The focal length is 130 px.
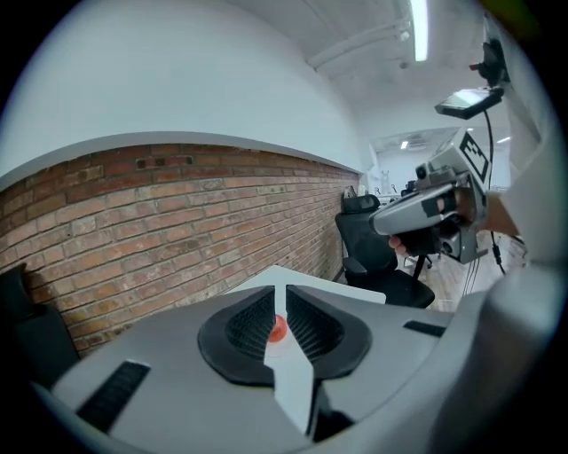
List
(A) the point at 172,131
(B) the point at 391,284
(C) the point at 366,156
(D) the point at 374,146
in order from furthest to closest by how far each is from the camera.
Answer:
(D) the point at 374,146
(C) the point at 366,156
(B) the point at 391,284
(A) the point at 172,131

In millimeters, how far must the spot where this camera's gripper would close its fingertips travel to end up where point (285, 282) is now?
524

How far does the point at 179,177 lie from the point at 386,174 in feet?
19.45

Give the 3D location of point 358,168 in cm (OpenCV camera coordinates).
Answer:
(130.8, -97.5, 203.8)

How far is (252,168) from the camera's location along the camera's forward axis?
26.40 inches

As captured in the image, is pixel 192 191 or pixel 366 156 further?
pixel 366 156

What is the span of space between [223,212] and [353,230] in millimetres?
976

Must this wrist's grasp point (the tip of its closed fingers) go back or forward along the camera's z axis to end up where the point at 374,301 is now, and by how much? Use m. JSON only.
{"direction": "forward", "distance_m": 0.255}

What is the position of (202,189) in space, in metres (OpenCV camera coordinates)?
(-0.332, -0.145, 0.496)

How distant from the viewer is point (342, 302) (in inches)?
3.02

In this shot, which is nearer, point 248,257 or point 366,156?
point 248,257

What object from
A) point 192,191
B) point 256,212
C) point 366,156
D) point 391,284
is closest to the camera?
point 192,191

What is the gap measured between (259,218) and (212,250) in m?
0.29

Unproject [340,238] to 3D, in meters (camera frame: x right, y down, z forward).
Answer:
(0.710, 0.184, 1.586)

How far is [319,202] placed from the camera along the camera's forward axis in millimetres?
1200

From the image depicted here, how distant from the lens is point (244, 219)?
25.32 inches

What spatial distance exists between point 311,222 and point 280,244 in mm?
380

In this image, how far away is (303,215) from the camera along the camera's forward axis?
1.01 m

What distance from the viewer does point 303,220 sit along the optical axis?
0.99m

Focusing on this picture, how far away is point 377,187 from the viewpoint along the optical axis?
4.50 metres

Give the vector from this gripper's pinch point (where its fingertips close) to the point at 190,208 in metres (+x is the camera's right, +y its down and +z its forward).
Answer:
(-0.372, -0.114, 0.352)

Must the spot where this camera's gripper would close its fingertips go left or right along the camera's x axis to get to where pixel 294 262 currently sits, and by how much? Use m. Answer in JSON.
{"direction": "right", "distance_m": 0.068}

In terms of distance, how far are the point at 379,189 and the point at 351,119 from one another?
3.51 meters

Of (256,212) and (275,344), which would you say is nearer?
(275,344)

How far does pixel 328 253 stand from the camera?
1336 mm

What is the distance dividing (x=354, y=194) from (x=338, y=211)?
29.9 cm

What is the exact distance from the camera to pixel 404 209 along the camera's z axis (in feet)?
0.36
